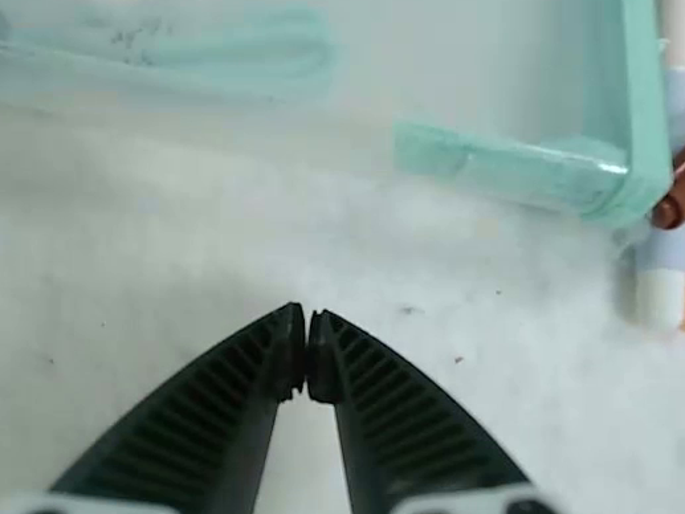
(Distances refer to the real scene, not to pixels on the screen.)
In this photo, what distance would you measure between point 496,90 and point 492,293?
0.213 ft

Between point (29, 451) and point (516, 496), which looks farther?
point (29, 451)

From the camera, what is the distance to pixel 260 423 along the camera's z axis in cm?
11.0

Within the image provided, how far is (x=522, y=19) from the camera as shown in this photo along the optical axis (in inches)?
8.17

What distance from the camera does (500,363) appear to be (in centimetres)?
18.0

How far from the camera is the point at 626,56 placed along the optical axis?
186 mm

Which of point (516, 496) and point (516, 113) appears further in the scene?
point (516, 113)

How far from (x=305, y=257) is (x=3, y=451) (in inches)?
3.94

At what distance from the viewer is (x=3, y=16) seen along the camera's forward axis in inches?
7.27

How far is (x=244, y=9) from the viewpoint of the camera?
191mm

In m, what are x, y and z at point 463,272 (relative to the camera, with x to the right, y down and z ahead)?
(0.038, 0.005, 0.187)

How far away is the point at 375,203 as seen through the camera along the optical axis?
192 mm

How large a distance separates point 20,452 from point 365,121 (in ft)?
0.45

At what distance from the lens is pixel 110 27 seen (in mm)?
185

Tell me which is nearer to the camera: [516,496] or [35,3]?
[516,496]

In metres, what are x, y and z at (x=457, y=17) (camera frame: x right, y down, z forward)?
(0.039, -0.081, 0.202)

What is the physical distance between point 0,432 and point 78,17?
0.12 m

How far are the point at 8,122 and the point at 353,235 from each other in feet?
0.38

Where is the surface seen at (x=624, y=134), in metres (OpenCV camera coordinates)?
(0.083, -0.036, 0.177)

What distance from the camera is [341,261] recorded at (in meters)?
0.19

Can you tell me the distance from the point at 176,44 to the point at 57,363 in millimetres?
102
